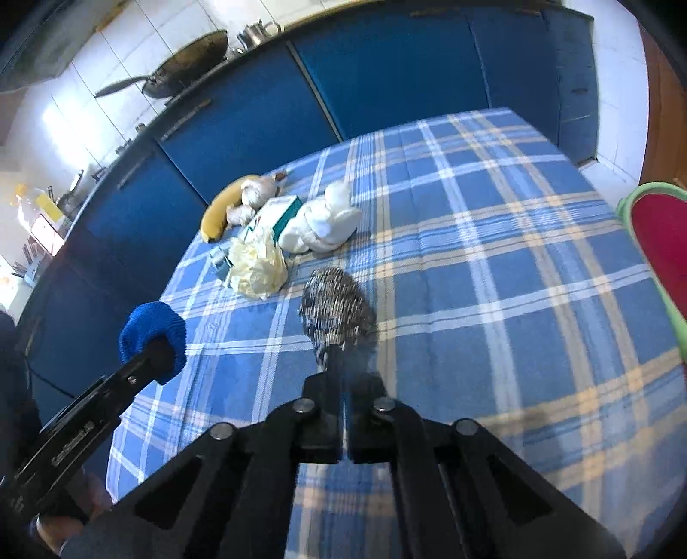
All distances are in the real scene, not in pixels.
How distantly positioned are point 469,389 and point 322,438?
0.293 feet

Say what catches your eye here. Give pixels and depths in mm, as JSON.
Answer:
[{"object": "steel scourer", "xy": [335, 303], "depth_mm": 152}]

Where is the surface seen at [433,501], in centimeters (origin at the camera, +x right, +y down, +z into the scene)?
(2.1, 4.9, 4.2)

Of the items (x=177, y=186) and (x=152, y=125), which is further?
(x=177, y=186)

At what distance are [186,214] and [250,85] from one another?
372 mm

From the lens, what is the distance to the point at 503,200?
0.596 ft

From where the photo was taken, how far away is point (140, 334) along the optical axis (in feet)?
0.441

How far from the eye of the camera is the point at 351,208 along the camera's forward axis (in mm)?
189

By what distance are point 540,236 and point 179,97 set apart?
2.232ft

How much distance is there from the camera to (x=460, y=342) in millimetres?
138

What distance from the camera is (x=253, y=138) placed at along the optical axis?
52.5 cm

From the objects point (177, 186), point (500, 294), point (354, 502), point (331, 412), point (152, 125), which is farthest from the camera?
point (177, 186)

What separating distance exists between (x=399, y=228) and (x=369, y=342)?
102 millimetres

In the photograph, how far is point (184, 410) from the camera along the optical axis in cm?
18.8

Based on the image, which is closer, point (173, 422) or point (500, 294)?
point (500, 294)

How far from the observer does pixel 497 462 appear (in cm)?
5.1

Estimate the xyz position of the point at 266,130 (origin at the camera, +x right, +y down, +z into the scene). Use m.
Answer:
(-0.175, -0.356, 0.521)

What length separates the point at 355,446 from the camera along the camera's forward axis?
2.65 inches
